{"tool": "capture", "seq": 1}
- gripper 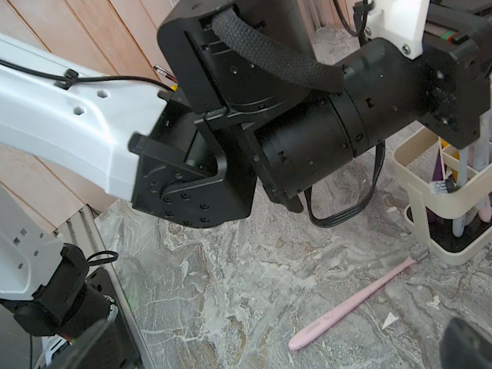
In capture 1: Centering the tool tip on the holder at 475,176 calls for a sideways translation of 17.1 cm right.
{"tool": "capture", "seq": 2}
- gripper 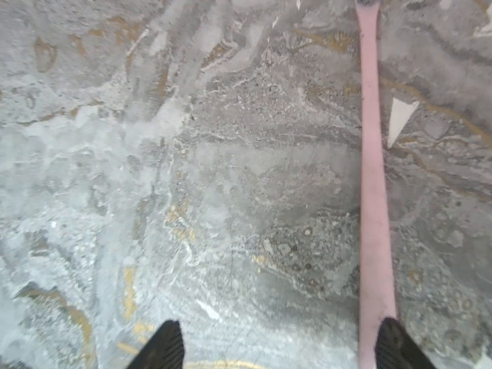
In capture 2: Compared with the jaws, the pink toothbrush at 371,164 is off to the right.
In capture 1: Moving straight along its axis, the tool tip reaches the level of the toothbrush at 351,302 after 20.3 cm.
